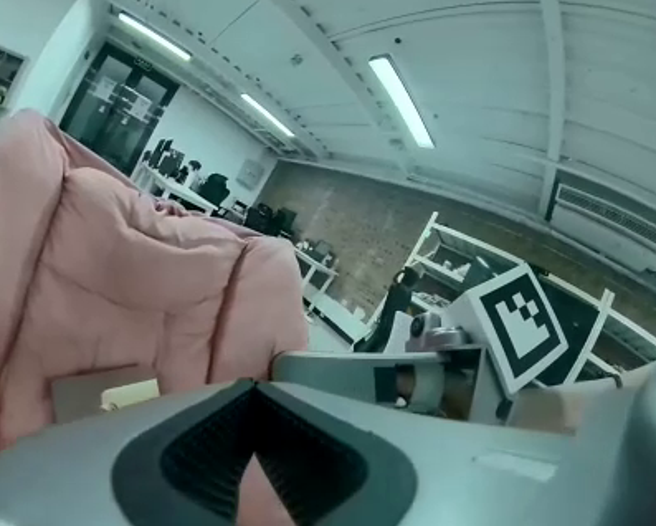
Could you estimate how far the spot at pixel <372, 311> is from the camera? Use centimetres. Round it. 382
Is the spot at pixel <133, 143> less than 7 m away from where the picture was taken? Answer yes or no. yes
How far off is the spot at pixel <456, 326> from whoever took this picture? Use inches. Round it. 6
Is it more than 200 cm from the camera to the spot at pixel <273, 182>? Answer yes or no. yes
